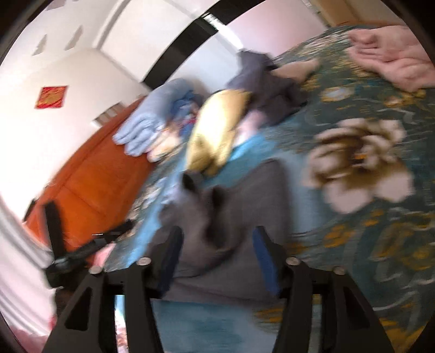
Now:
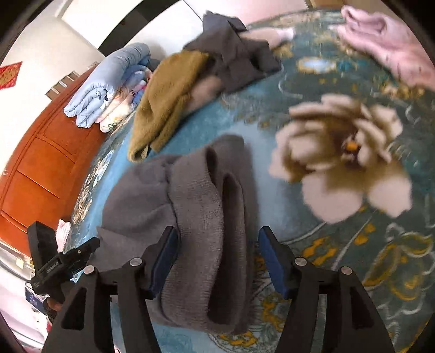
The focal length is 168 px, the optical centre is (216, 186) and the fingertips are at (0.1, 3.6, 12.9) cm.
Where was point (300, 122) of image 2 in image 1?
[324, 145]
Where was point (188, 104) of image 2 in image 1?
[236, 138]
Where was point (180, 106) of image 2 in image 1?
[228, 140]
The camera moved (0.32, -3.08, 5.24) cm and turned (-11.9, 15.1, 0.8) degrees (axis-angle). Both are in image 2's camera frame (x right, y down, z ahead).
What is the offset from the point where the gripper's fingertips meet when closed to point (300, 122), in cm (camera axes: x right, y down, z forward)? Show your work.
In image 1: (324, 145)
Lens distortion: too large to triangulate
Estimated depth ≈ 15.7 cm
Right of the camera ≈ 9.2 cm
Down from the camera ≈ -7.0 cm
From the fingertips = (right, down, depth) − fingertips = (9.2, -7.0, 15.7) − (0.1, 3.6, 12.9) = (9.1, -10.6, 2.8) cm
If I closed now, would that point be between the fingertips? no
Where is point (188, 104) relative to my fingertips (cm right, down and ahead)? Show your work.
In image 1: (236, 138)
Lens distortion: small
Without the rotation = (236, 138) rotated by (11.9, -15.1, -0.8) degrees = (190, 97)
Shift in y = 97 − 104 = -7 px, too small to triangulate
Estimated depth ≈ 29.5 cm
Right of the camera ≈ -5.5 cm
Down from the camera ≈ -15.9 cm
From the fingertips = (right, down, depth) − fingertips = (-5.5, -15.9, 29.5) − (0.1, 3.6, 12.9) = (-5.6, -19.5, 16.6) cm
If I closed now, would that point be between the fingertips? no
